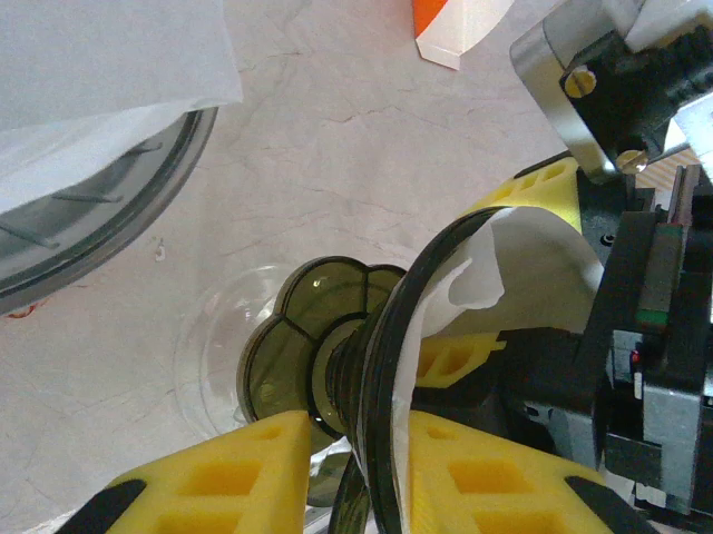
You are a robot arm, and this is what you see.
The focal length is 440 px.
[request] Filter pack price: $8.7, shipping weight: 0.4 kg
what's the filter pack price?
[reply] $8.7
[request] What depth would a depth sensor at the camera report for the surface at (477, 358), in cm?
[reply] Around 11.1 centimetres.
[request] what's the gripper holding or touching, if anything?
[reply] It looks to be touching or holding the dark cone with white paper inside it.
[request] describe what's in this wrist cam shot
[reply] A gripper with yellow fingers is around a dark translucent cone lined with white paper, like a coffee dripper with a filter, above a marbled surface, with another robot gripper or mechanism at the right.
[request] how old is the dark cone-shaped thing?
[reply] Can't tell its age from a photo.
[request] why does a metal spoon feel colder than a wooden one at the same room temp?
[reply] Metal conducts heat away from your hand faster than wood does.
